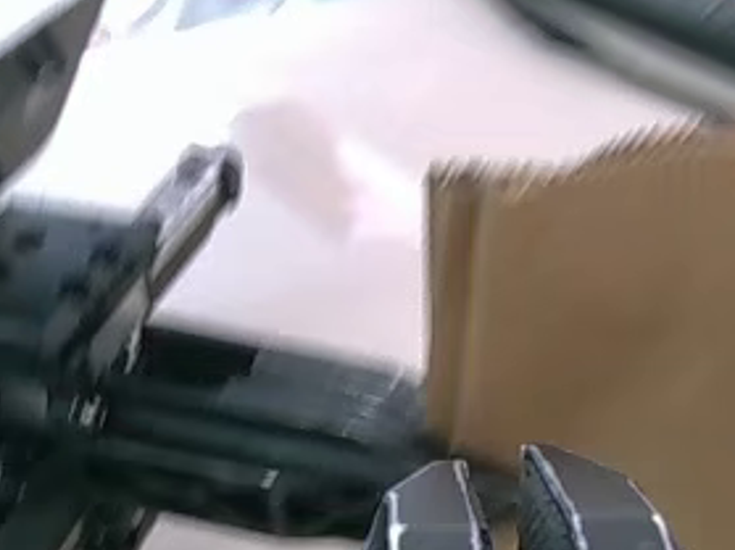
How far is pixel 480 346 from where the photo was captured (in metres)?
0.134

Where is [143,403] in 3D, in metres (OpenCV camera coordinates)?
(-0.037, 0.022, 0.173)

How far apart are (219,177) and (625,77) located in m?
0.418

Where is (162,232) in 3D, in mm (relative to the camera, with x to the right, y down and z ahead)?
(-37, -7, 192)

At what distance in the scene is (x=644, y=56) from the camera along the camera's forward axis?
597 millimetres

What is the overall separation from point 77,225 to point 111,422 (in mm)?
37

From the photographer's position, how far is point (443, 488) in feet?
0.268

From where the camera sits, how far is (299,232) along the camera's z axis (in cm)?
44.0

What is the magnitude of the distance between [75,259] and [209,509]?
4.9cm

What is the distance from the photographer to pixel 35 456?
172 millimetres

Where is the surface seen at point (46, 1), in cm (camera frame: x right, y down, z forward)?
(-4.6, -3.9, 15.3)

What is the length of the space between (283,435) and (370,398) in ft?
0.050

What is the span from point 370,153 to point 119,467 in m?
0.357

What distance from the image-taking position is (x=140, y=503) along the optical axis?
0.564ft

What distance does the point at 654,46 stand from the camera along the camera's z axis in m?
0.605

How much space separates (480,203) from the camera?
0.418ft

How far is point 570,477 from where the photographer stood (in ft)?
0.270
